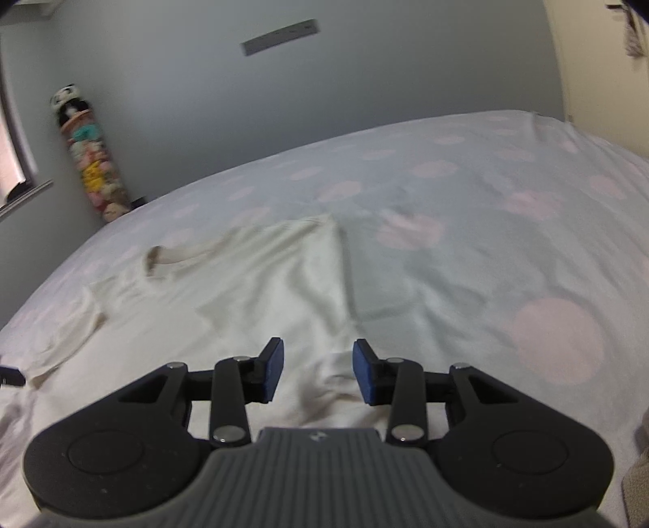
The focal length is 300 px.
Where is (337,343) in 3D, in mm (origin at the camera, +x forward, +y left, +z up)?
(205, -12, -47)

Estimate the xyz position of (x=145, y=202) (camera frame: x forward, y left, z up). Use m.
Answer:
(1.873, 1.245, 0.512)

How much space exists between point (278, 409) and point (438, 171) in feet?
1.269

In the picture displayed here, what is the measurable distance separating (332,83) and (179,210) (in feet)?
3.894

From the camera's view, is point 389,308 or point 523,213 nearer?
point 389,308

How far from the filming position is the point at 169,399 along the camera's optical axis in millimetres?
68

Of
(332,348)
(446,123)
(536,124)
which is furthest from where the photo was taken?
(446,123)

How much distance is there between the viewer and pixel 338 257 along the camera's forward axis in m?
0.288

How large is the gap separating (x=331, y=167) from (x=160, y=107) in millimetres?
1594

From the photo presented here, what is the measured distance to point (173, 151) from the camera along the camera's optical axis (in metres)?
1.650

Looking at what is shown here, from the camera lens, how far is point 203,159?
1.666 m

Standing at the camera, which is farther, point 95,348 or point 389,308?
point 95,348

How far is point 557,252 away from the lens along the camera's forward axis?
0.661 feet

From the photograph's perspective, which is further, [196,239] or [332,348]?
[196,239]

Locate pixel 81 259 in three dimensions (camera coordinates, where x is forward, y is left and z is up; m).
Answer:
(0.700, 0.706, 0.045)

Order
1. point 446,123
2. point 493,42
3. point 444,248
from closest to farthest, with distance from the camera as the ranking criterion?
point 444,248, point 446,123, point 493,42

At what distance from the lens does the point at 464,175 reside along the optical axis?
37.3 centimetres

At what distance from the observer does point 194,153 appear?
5.419 feet

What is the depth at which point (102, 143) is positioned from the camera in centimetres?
159.4

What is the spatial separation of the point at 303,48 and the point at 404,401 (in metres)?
1.743

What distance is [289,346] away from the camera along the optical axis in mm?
214

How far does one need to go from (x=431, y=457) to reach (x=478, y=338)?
0.466 feet

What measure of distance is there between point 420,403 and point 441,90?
1.754 metres
